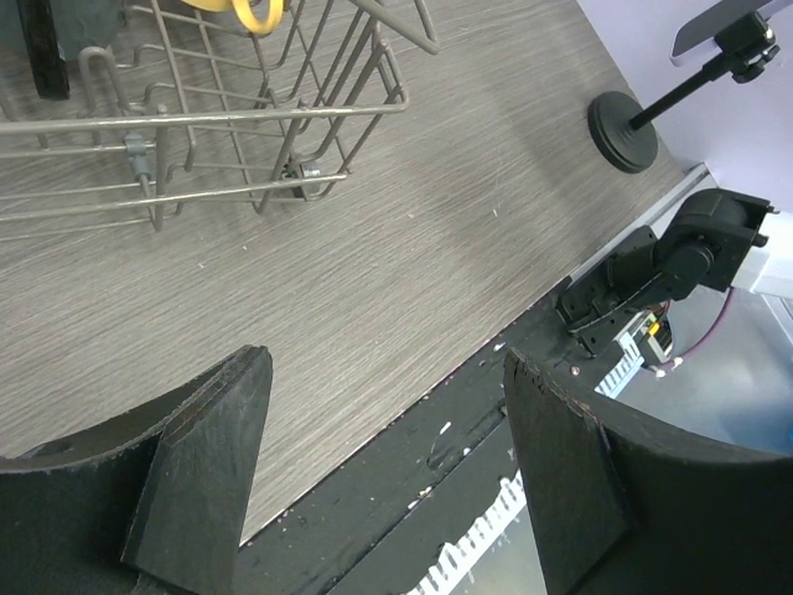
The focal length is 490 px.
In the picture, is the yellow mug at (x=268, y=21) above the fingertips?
yes
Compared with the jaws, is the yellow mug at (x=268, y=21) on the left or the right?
left
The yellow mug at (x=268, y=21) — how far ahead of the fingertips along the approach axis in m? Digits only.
0.287
